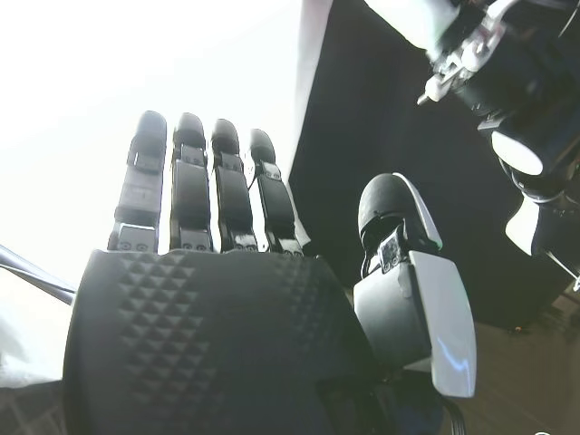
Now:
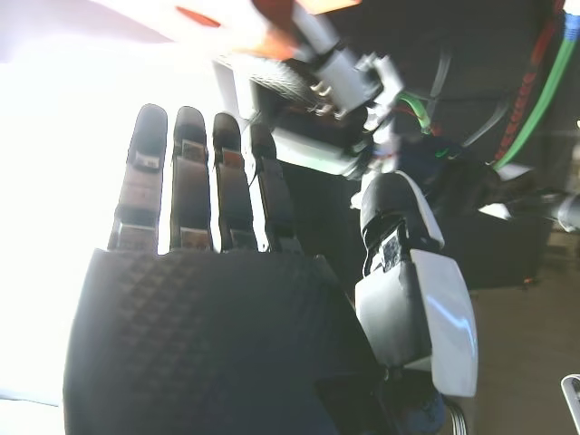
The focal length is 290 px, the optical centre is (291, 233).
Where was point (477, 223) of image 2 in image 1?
[495, 257]
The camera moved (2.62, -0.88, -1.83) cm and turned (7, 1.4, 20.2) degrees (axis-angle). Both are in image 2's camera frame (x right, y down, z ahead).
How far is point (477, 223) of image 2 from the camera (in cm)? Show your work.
Same point in image 1: (495, 257)
Lens distortion: too large to triangulate
Depth by eye ≈ 95.0 cm
